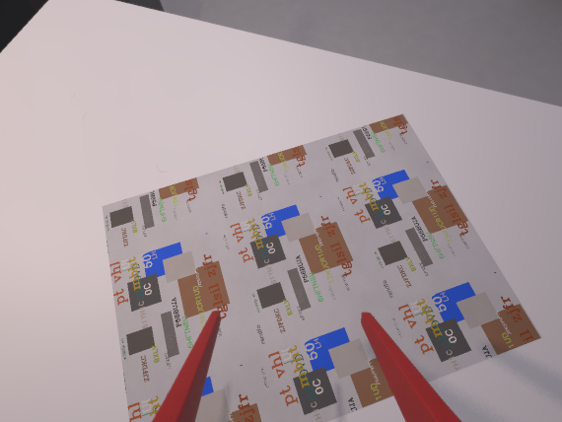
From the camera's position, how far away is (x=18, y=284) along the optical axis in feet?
0.689

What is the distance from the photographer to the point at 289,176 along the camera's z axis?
247 millimetres

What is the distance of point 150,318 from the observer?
0.204m

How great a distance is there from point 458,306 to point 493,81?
1617 mm

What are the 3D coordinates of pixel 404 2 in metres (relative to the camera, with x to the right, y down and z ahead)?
(0.684, -1.166, 1.555)

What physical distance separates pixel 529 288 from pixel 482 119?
0.513 ft

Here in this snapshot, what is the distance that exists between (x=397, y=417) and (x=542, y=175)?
9.36 inches

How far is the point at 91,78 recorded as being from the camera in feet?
0.929

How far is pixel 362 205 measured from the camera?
0.239 meters

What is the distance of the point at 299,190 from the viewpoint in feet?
0.795

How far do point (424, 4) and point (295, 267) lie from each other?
1.950m

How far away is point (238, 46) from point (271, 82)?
6.4 cm

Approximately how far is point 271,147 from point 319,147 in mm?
46

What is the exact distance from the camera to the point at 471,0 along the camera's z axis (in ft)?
5.127

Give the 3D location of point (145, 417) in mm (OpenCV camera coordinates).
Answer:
(-95, 144, 182)

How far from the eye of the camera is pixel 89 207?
0.233 metres

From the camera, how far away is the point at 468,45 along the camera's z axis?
1447 mm

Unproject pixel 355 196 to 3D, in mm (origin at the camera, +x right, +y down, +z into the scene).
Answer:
(64, -12, 241)
